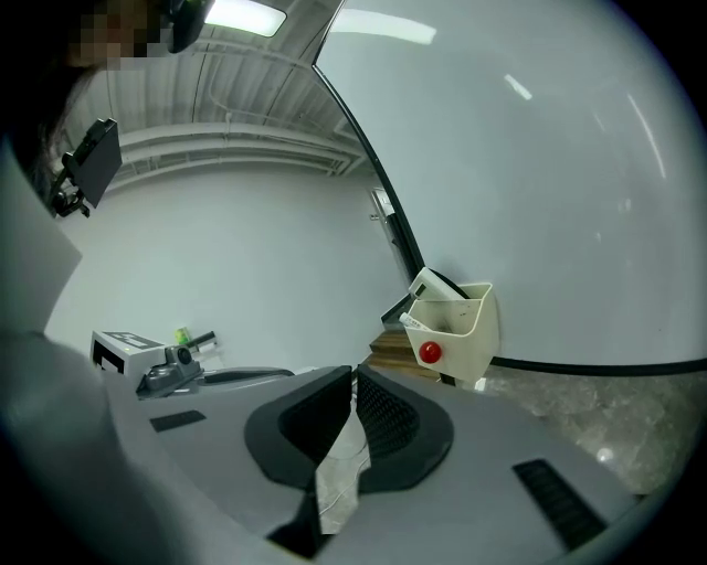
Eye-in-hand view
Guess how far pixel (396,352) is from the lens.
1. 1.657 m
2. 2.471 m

1

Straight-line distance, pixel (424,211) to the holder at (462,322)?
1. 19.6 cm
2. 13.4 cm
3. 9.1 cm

1

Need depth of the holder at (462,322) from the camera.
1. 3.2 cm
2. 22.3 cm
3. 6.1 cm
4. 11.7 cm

2

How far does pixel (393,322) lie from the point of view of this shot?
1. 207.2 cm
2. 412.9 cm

1

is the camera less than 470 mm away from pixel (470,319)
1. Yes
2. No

1

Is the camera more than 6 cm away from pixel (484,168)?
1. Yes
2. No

1

